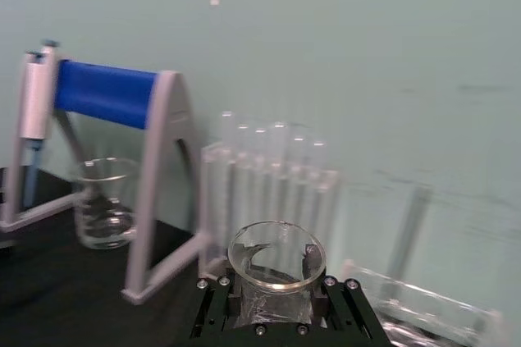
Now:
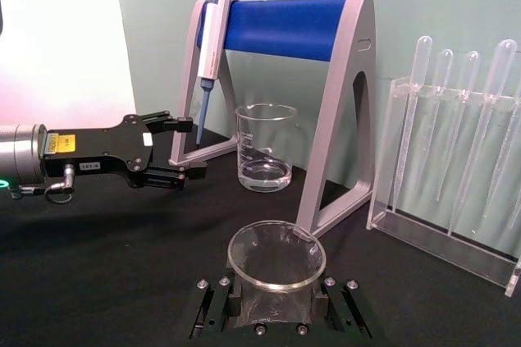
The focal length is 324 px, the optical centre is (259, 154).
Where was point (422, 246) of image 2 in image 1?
hidden
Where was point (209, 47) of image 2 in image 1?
[35, 106]
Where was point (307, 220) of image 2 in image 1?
[135, 281]
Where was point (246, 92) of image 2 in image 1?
[95, 142]
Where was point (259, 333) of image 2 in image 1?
on the gripper
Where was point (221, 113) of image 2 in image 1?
[72, 162]
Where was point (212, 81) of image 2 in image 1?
[40, 141]
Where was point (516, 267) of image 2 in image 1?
hidden
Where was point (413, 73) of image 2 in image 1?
[223, 141]
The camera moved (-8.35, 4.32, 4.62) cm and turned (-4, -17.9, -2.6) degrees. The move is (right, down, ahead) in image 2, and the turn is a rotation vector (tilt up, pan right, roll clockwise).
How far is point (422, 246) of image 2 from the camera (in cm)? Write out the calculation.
In image 1: hidden, so can't triangulate
Estimated depth ≈ 37.2 cm
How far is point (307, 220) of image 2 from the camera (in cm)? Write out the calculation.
In image 1: (135, 281)
Lens distortion: small
Without the rotation = (135, 281) rotated by (4, 17.9, 2.6) degrees = (239, 245)
Disparity in x = 239 - 307 = -68 px
Pixels from centre = 239 - 259 = -20 px
Depth = (focal length · move right - pixels from centre · move ahead) / disparity = (324 · (-8.35) - (-20) · 4.62) / (-68) = (-2705.4 - (-92.4)) / (-68) = -2613 / (-68) = 38.4 cm
